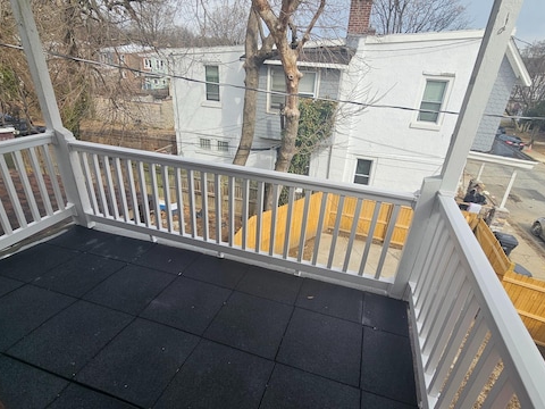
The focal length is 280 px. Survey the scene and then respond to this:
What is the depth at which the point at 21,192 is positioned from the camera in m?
5.14

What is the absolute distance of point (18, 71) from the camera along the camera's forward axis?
541 centimetres

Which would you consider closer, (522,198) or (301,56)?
(301,56)

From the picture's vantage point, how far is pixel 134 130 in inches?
296

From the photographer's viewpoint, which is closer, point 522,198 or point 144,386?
point 144,386

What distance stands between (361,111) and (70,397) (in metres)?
7.29

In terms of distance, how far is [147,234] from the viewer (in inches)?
100

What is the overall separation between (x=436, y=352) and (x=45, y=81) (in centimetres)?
315

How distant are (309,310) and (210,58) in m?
7.47

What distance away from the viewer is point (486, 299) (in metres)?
0.88

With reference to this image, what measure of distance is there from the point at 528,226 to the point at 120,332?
10292 mm

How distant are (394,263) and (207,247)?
464cm

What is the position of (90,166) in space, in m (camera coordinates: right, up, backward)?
(-1.59, 0.33, -2.55)

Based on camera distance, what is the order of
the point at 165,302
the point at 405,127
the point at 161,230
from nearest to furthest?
the point at 165,302, the point at 161,230, the point at 405,127

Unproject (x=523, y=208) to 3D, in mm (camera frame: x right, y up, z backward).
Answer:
(8420, -137, -9000)

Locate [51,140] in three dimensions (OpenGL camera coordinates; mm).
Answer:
(-1846, 538, -2454)

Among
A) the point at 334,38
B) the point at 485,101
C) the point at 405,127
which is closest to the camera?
the point at 485,101

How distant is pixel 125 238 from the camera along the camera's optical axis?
2.58 m

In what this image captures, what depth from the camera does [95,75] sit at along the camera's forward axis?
242 inches

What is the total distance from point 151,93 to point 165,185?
7251 millimetres

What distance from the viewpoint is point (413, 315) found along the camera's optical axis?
1.78m

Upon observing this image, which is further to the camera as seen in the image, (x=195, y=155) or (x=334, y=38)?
(x=195, y=155)

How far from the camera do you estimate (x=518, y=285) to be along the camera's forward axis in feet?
12.6
